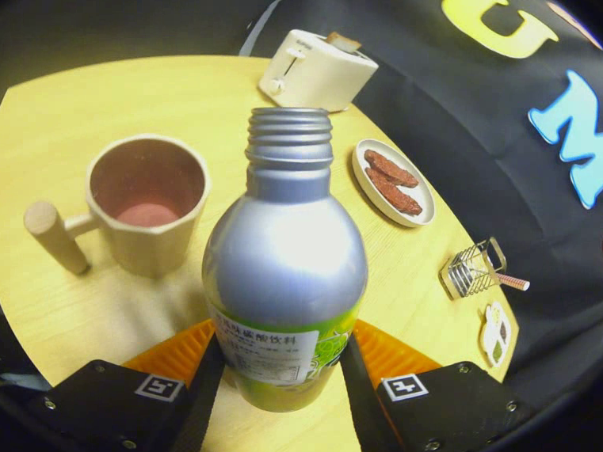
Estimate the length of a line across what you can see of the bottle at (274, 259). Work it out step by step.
True size ≈ 5.6 cm
Edge pixels: (204, 259), (365, 259)
Size in pixels = 365 - 204 = 161 px
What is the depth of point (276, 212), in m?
0.080
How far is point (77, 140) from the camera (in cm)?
26.9
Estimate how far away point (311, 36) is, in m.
0.349
